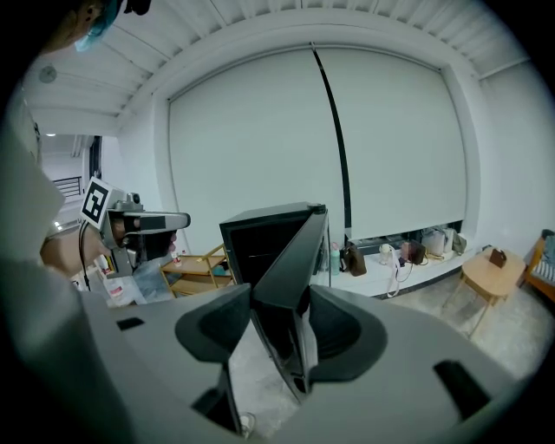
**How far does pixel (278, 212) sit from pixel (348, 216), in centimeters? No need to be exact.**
83

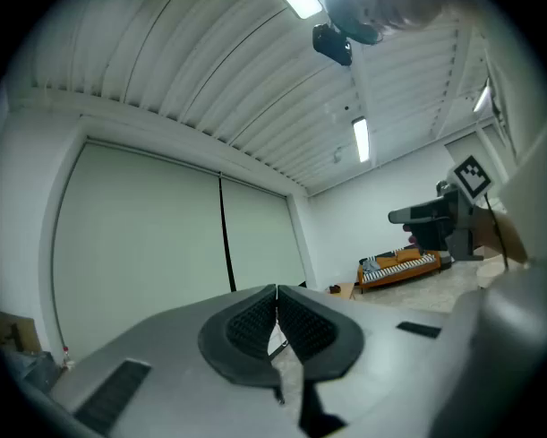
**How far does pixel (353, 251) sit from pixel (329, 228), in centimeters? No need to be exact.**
88

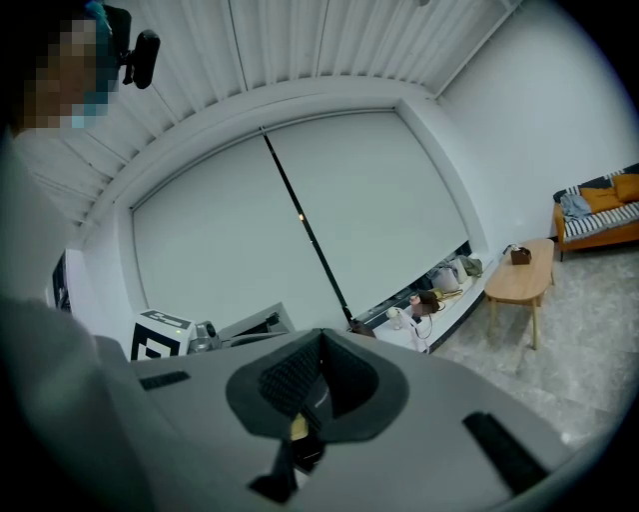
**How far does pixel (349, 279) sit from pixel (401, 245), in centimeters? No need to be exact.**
59

